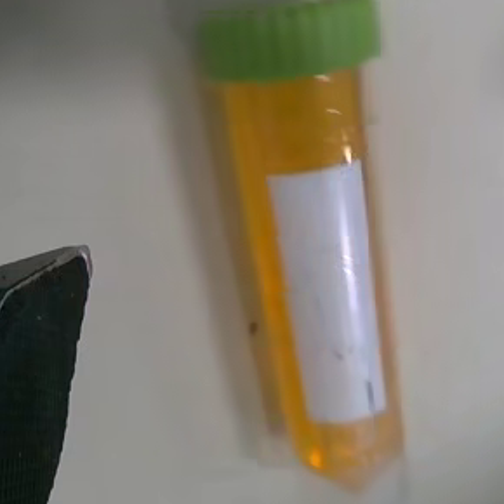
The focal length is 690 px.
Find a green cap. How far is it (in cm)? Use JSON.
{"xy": [320, 33], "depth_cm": 12.9}
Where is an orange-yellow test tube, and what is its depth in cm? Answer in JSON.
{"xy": [282, 61], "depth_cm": 13.0}
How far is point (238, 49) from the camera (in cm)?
13.2
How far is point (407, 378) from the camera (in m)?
0.185
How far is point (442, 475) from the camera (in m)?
0.197
